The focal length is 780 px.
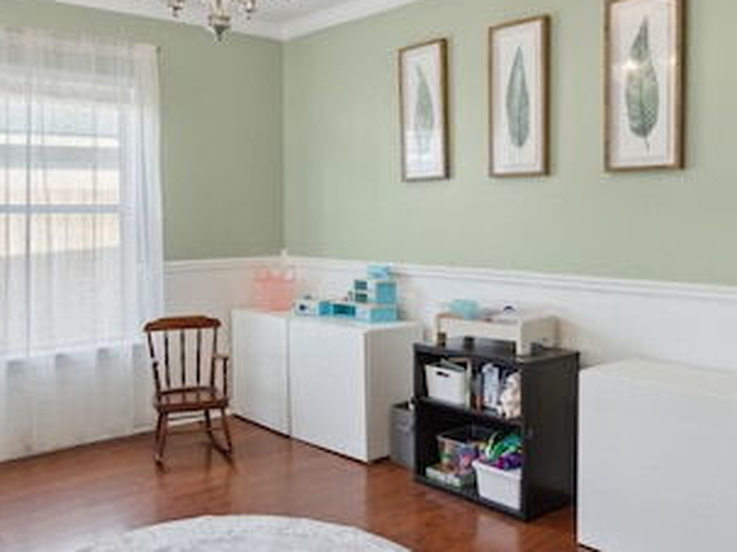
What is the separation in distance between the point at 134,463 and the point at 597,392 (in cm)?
240

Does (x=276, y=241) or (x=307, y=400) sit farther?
(x=276, y=241)

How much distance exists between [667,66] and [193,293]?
3039 millimetres

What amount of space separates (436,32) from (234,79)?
4.82 ft

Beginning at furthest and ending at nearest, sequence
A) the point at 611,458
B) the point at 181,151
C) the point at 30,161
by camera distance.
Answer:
1. the point at 181,151
2. the point at 30,161
3. the point at 611,458

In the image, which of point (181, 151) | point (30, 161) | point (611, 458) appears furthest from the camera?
point (181, 151)

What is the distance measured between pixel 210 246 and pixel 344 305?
3.41 ft

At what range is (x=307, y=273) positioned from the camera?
17.1 ft

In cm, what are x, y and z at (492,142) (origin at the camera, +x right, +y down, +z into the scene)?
(63, -70, 402)

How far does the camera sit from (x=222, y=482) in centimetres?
385

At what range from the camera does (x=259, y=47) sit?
16.8 feet

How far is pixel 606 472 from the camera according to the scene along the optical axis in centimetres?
316

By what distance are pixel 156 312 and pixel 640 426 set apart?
2.80 metres

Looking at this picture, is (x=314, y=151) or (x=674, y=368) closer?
(x=674, y=368)

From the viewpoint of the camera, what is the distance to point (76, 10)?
4.26 m

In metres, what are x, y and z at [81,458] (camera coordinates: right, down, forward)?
(-1.57, 0.99, 4.21)

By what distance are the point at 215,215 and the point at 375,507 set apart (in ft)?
7.34

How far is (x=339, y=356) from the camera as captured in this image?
427 centimetres

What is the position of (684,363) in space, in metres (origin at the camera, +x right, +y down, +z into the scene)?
(1.30, 0.35, 3.38)

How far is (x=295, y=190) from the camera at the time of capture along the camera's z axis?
17.3 feet

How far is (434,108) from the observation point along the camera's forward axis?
428cm

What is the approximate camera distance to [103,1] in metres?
4.34

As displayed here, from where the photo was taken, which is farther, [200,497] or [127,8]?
[127,8]
